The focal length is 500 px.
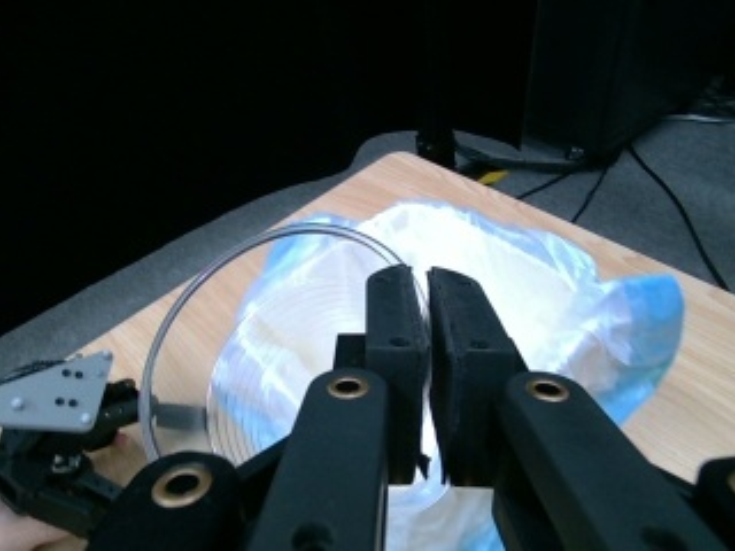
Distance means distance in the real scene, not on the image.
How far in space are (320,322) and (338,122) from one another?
1.108 metres

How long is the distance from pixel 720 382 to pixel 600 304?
20.8 cm

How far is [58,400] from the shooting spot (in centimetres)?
29.5

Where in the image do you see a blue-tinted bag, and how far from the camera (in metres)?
(600,311), 0.242 metres

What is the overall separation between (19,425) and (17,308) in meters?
0.958

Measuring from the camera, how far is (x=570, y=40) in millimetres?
1355

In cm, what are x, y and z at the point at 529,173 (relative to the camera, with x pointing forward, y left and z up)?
(162.3, -53.1, 33.4)

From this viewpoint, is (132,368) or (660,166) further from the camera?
(660,166)

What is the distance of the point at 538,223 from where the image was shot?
0.521m

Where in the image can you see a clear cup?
(269, 345)

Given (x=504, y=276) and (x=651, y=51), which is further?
(x=651, y=51)

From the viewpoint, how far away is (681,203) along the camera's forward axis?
1.420 m

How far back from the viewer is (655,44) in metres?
1.377

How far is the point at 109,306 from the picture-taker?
1155mm

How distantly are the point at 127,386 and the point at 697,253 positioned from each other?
1.378 m

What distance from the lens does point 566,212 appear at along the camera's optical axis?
1.464 meters

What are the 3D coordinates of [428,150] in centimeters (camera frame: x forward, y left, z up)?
(164.5, -20.2, 41.3)

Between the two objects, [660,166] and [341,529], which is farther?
[660,166]

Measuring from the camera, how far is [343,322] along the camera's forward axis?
34.2cm
